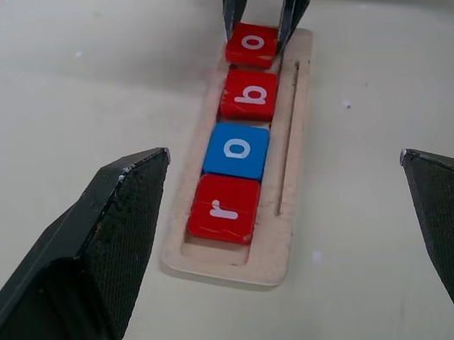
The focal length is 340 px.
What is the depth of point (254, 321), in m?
0.143
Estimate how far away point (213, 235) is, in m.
0.157
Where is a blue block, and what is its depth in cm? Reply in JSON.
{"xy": [236, 148], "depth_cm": 18.0}
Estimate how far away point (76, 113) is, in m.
0.200
